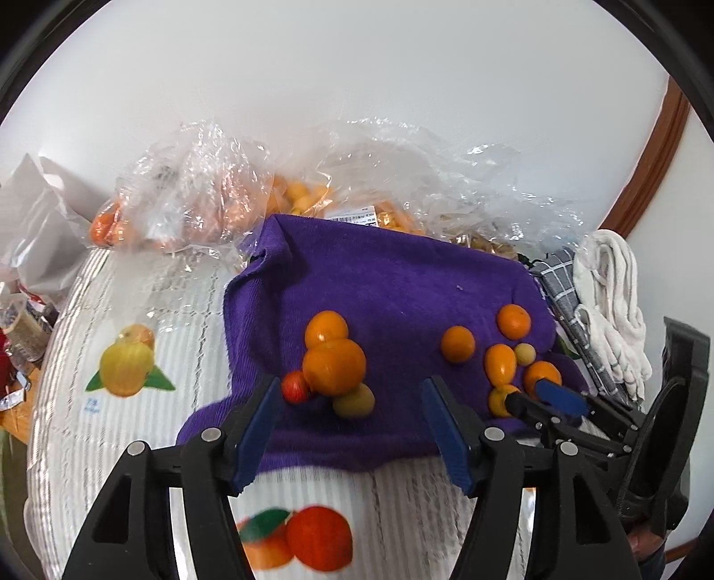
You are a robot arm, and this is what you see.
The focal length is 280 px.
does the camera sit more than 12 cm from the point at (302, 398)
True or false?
True.

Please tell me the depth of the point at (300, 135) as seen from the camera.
Around 27.2 cm.

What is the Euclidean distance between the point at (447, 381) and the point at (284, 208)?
Around 22.6 cm.

